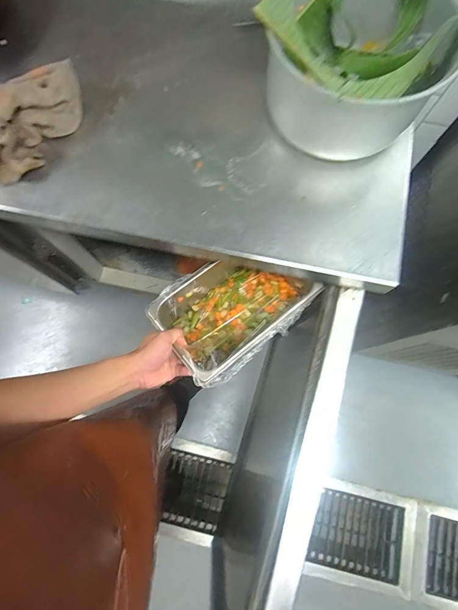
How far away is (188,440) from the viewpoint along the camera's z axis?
1.224 metres

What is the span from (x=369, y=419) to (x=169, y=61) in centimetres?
125.1

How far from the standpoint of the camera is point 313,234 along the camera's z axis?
18.92 inches

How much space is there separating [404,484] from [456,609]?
1.204ft

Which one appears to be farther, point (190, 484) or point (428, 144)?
point (190, 484)

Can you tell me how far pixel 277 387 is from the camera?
1058 mm

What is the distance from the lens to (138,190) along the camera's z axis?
485mm

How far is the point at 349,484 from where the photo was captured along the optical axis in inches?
47.81

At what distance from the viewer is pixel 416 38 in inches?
18.68

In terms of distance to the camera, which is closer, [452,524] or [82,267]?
[82,267]

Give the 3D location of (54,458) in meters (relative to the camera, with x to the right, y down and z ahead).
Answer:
(-0.188, 0.164, 0.371)

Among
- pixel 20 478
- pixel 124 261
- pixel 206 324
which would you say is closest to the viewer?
pixel 20 478

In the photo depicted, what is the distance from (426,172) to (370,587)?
1.266 m

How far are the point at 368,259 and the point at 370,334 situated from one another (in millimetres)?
583

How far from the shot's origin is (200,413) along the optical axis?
1.254 meters

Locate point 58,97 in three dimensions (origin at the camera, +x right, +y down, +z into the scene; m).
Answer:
(-0.234, -0.284, 0.458)

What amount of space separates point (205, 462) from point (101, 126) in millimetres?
1081

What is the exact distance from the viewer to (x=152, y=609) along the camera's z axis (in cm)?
103.2

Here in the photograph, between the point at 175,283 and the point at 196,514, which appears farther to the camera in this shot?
the point at 196,514

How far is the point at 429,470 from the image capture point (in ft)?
4.080

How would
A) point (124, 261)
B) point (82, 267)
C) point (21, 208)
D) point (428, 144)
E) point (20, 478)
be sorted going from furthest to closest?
point (124, 261) > point (82, 267) > point (428, 144) > point (21, 208) > point (20, 478)

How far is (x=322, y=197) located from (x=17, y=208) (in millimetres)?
433

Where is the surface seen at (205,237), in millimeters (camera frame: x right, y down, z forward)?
(-33, -94, 476)
